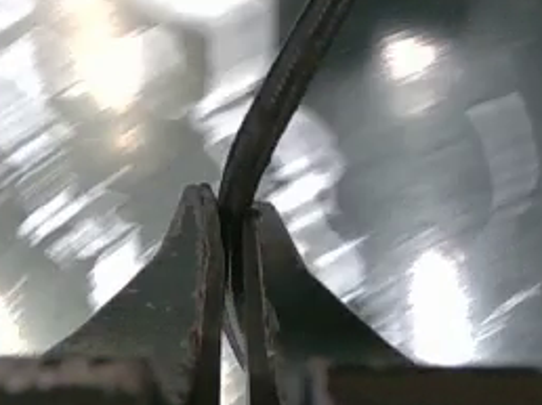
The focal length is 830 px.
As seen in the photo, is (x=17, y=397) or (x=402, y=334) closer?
(x=17, y=397)

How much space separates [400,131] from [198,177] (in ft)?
0.147

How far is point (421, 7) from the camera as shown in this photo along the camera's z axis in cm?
15.4

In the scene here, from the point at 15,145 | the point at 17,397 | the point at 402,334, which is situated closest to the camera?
the point at 17,397

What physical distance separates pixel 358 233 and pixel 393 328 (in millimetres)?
30

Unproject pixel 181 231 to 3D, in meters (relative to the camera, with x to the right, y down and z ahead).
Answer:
(-0.013, 0.004, 0.122)

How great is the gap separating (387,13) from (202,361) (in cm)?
9.6

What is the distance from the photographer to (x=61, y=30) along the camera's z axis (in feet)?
0.533

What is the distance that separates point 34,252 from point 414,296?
9.1 centimetres

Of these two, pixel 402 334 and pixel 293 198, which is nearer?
pixel 293 198

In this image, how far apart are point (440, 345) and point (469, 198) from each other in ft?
0.144

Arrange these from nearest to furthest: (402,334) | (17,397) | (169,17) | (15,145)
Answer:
(17,397)
(169,17)
(15,145)
(402,334)

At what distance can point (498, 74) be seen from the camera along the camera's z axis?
0.161 metres

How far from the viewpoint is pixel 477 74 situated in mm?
161

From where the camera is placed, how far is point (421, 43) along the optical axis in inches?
6.23

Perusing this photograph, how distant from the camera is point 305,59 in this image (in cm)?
13.4

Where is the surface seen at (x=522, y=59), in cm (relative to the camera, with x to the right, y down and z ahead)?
(4.8, -2.8, 15.8)

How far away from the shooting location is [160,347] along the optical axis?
8.2 cm

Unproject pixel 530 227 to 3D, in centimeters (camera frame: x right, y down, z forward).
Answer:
(5.6, 0.5, 18.2)

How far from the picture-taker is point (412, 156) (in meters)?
0.174

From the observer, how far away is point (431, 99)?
6.51 inches

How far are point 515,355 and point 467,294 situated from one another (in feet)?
0.075

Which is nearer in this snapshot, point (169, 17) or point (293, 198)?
point (169, 17)
